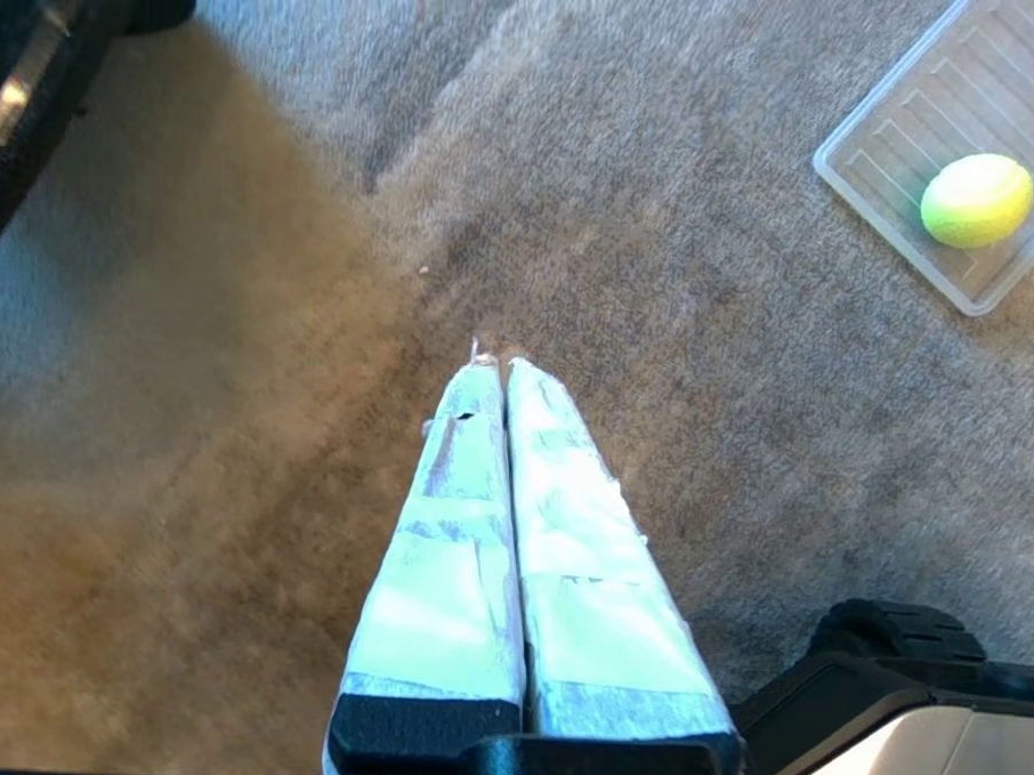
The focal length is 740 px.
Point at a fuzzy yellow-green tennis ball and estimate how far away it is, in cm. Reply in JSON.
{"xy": [980, 190], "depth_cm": 51.7}
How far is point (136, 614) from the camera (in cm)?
57.4
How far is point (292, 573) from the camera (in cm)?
57.5
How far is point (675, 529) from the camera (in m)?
0.58
